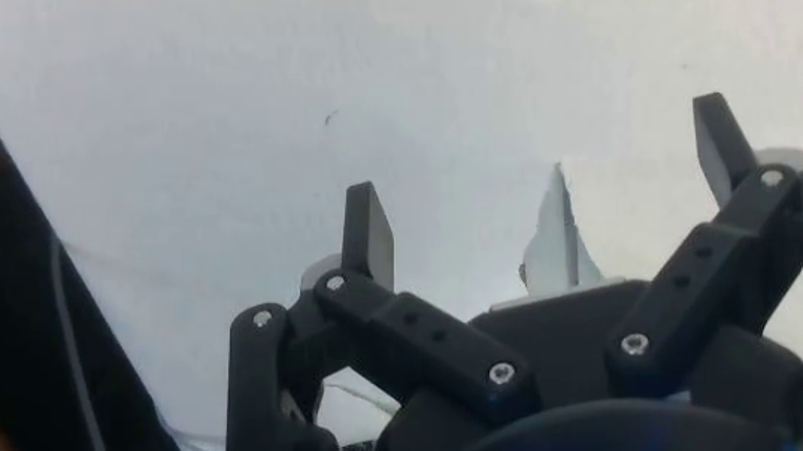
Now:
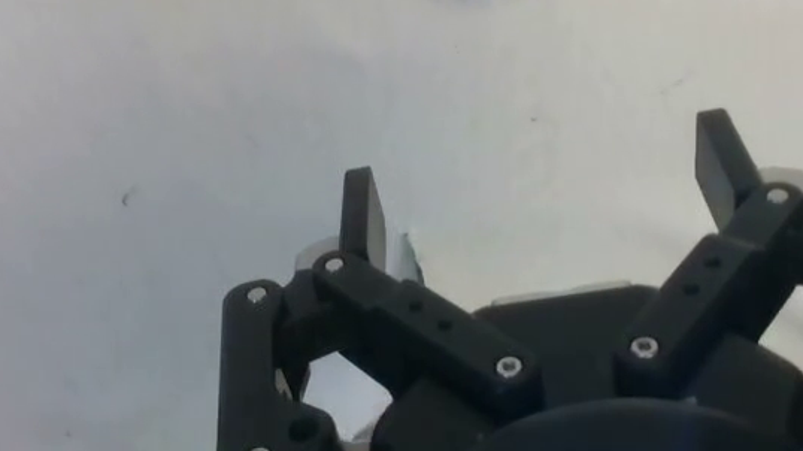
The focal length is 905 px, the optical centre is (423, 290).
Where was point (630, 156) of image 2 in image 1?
[770, 106]
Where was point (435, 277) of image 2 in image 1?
[582, 203]
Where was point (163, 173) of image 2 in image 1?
[363, 100]
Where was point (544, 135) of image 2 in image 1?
[694, 84]
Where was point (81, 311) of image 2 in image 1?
[278, 212]
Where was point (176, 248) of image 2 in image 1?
[364, 164]
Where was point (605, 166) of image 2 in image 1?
[746, 115]
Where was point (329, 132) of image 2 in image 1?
[507, 71]
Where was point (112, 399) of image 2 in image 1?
[292, 290]
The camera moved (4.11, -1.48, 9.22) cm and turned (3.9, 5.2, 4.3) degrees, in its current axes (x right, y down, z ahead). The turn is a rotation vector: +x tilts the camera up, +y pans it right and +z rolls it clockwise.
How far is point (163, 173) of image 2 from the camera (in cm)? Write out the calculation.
Match in image 1: (363, 100)
Lens distortion: small
With the camera's turn undone = (363, 100) rotated by (-3.9, -5.2, -4.3) degrees = (269, 170)
Shift in x = 269 - 163 = 106 px
Pixels from centre = 269 - 423 = -154 px
Depth = (focal length · move right - pixels from centre · move ahead) / shift = (905 · 4.11 - (-154) · 9.22) / 106 = (3719.55 - (-1419.88)) / 106 = 5139.43 / 106 = 48.5 cm
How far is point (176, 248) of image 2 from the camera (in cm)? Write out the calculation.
Match in image 1: (364, 164)
Lens distortion: small
With the camera's turn undone = (364, 164) rotated by (-3.9, -5.2, -4.3) degrees = (274, 233)
Shift in x = 274 - 176 = 98 px
Pixels from centre = 274 - 423 = -149 px
Depth = (focal length · move right - pixels from centre · move ahead) / shift = (905 · 4.11 - (-149) · 9.22) / 98 = (3719.55 - (-1373.78)) / 98 = 5093.33 / 98 = 52.0 cm
